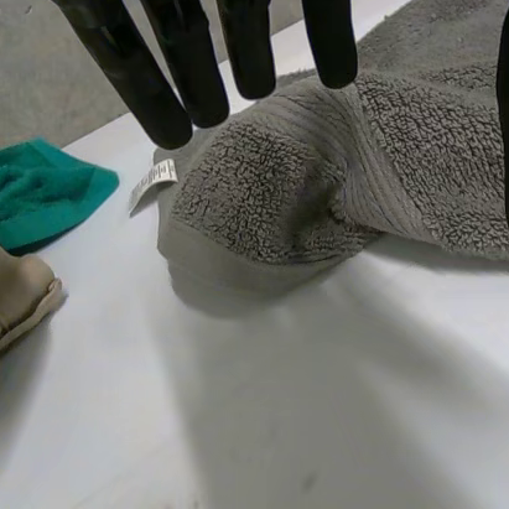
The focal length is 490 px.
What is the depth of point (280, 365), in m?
0.189
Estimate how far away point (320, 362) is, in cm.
18.3
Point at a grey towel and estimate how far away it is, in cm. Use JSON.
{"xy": [317, 171], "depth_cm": 20.9}
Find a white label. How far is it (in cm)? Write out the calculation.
Position in the image: (162, 174)
Edges: (130, 197), (174, 167)
Size in pixels = √((174 − 130)² + (197 − 167)²) = 53 px
True size ≈ 4.1 cm
Distance from the camera = focal length × true size / size in pixels = 490 × 4.1 / 53 = 37.9 cm
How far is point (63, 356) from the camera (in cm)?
24.3
